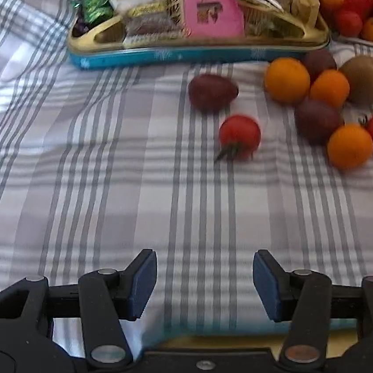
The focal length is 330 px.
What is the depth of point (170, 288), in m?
0.210
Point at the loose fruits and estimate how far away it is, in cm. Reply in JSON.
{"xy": [329, 109], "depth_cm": 26.3}
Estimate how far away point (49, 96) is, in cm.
31.1
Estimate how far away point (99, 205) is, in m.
0.243
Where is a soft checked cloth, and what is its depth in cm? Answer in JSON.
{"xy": [72, 202], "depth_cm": 24.4}
